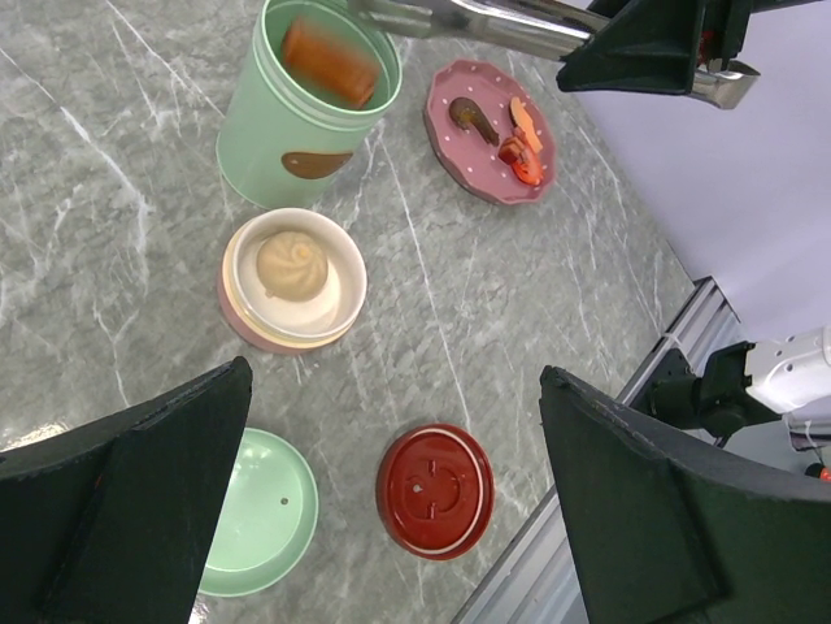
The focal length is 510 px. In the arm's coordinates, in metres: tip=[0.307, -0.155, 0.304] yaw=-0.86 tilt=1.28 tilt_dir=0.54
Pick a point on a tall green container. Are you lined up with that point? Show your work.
Tall green container: at (287, 135)
Spot straight below the gripper: (219, 451)
Error right in the image ≈ -0.004 m
Error up in the image ≈ 0.209 m
Image right, in the arm's axes = (cos(yaw), sin(yaw)) = (cos(-0.86), sin(-0.86)) = (0.652, -0.758)
Image up, in the arm's axes = (-sin(yaw), cos(yaw)) = (0.758, 0.652)
Move = error right · image right + error up · image up = -0.004 · (0.652, -0.758) + 0.209 · (0.758, 0.652) = (0.156, 0.139) m
Goal = tip + move = (0.307, -0.155) + (0.156, 0.139) = (0.463, -0.016) m
Length of the move = √(0.156² + 0.139²) = 0.209 m
Lined up (within 0.02 m)? 0.209 ≥ 0.02, so no
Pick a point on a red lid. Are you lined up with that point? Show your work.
Red lid: at (434, 494)
Spot straight below the gripper: (219, 451)
Error right in the image ≈ 0.192 m
Error up in the image ≈ -0.027 m
Image right, in the arm's axes = (cos(yaw), sin(yaw)) = (cos(-0.86), sin(-0.86)) = (0.652, -0.758)
Image up, in the arm's axes = (-sin(yaw), cos(yaw)) = (0.758, 0.652)
Move = error right · image right + error up · image up = 0.192 · (0.652, -0.758) + (-0.027) · (0.758, 0.652) = (0.105, -0.163) m
Goal = tip + move = (0.307, -0.155) + (0.105, -0.163) = (0.412, -0.318) m
Length of the move = √(0.105² + (-0.163)²) = 0.194 m
Lined up (within 0.02 m)? 0.194 ≥ 0.02, so no
